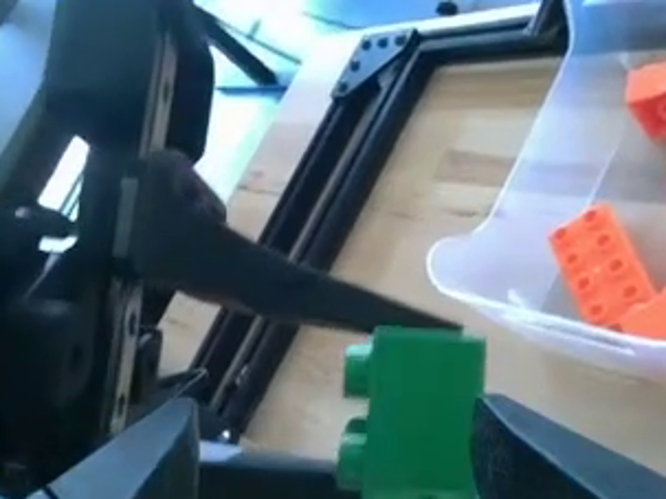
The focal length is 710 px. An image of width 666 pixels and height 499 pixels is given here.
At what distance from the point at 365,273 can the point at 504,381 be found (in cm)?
14.8

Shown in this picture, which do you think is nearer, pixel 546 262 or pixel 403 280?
pixel 546 262

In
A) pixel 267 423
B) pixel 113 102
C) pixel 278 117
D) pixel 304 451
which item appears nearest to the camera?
pixel 113 102

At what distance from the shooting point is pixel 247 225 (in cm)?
61.5

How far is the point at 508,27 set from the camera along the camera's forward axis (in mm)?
512

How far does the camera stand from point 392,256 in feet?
1.628

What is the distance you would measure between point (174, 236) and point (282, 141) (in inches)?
19.12

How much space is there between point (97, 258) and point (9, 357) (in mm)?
30

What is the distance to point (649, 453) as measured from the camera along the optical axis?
1.031ft

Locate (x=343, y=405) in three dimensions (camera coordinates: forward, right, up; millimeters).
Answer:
(448, 6, -99)

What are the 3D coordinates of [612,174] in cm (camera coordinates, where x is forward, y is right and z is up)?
(40.7, 15.2, 4.0)

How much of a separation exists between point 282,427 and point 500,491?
0.395 m

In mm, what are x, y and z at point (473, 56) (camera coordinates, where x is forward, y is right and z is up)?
(532, 99, 137)

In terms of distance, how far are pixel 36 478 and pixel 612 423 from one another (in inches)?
10.48

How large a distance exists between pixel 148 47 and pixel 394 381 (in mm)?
95

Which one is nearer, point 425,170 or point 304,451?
point 304,451

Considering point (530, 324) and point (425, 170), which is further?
point (425, 170)

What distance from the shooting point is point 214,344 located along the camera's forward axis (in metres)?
0.537

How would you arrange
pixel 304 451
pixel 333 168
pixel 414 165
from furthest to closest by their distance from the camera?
pixel 333 168, pixel 414 165, pixel 304 451

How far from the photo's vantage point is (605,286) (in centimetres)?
34.2

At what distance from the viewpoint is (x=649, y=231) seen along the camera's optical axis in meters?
0.374

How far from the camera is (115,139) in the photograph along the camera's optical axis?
0.166 metres

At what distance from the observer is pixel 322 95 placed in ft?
2.075
